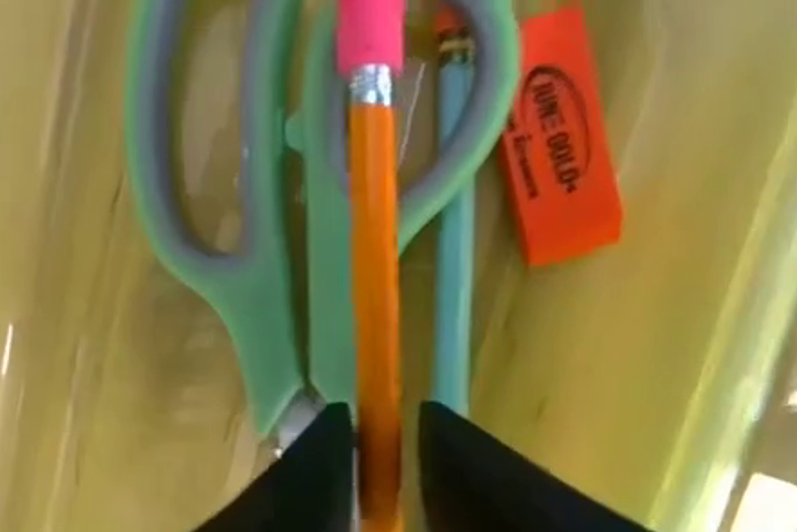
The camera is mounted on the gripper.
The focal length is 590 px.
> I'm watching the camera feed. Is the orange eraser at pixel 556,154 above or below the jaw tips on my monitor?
above
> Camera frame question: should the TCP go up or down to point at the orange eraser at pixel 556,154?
up
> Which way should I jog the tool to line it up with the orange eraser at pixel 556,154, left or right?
right
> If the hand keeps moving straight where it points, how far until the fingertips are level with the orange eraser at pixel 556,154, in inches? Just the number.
1
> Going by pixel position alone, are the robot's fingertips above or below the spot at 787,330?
below
